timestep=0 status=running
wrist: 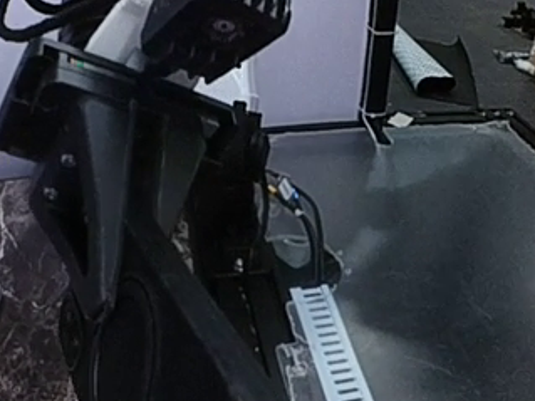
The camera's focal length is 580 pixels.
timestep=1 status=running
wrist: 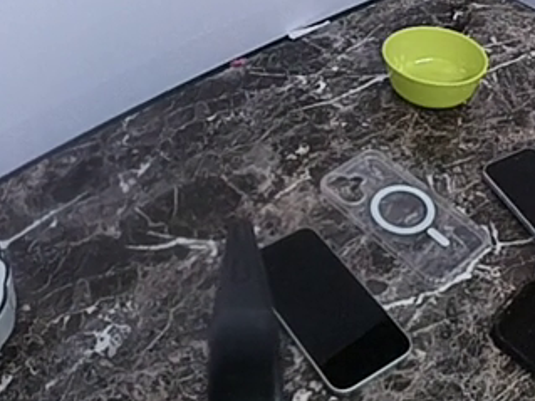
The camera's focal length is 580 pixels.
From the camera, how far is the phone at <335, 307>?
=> 431 mm
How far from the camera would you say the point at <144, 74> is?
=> 650 mm
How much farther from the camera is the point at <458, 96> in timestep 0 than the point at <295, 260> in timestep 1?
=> 2403 mm
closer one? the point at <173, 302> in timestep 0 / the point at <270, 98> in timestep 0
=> The point at <173, 302> in timestep 0
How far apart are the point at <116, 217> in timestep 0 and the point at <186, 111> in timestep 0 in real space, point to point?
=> 61 mm
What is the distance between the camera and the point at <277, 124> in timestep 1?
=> 594 mm
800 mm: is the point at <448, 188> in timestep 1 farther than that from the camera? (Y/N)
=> N
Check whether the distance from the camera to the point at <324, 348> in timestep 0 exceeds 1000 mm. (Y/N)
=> N
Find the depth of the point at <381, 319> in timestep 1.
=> 419 mm
